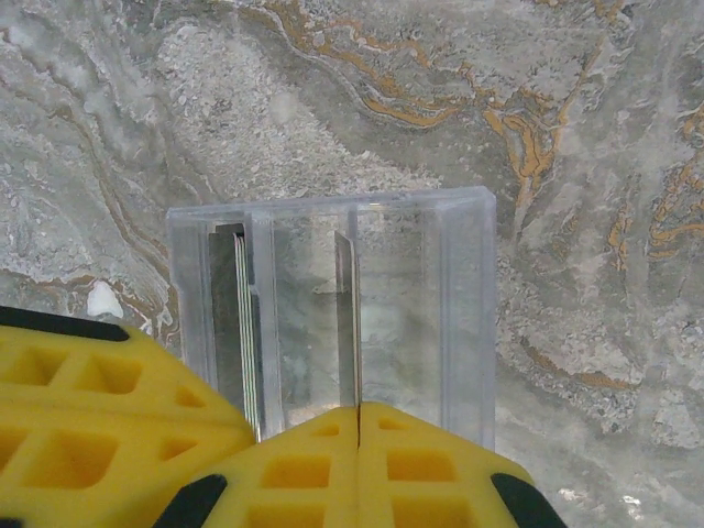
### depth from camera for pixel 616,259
About 14.3 centimetres.

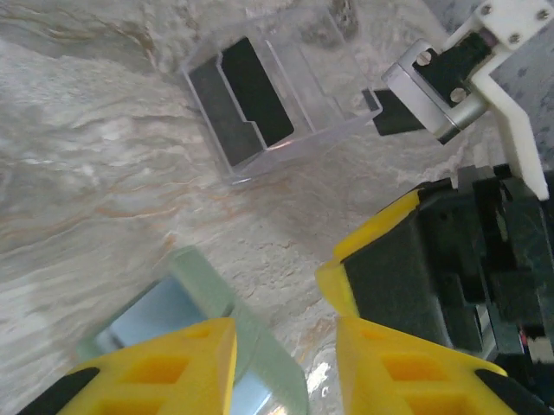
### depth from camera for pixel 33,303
About 18.9 centimetres.

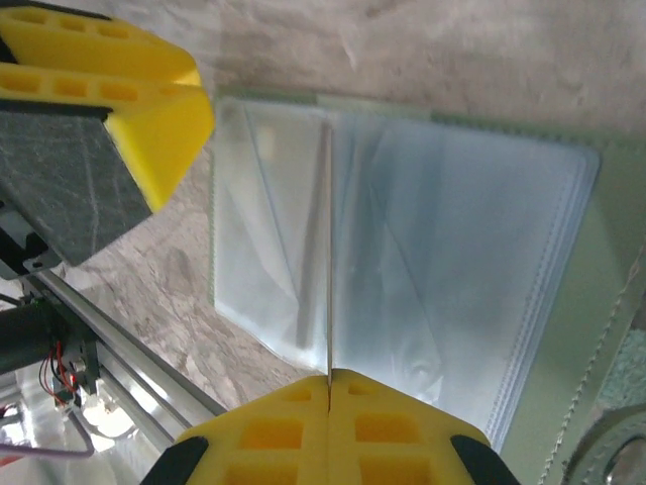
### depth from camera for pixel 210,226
About 19.9 centimetres.

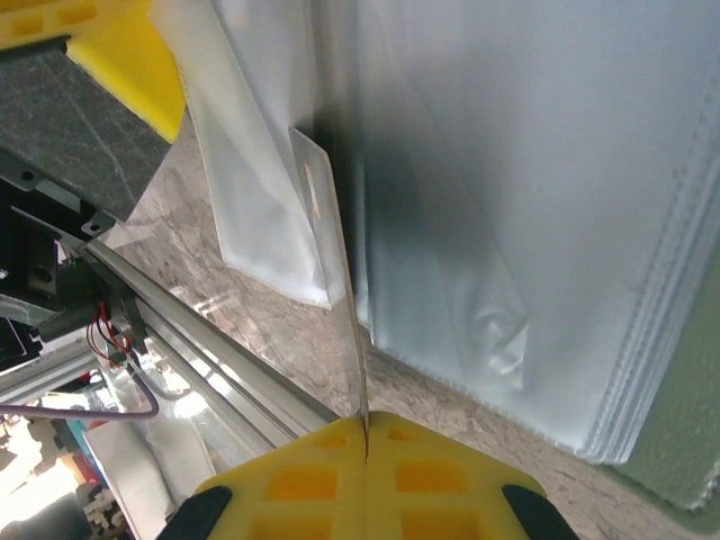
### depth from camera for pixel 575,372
About 8.7 centimetres.

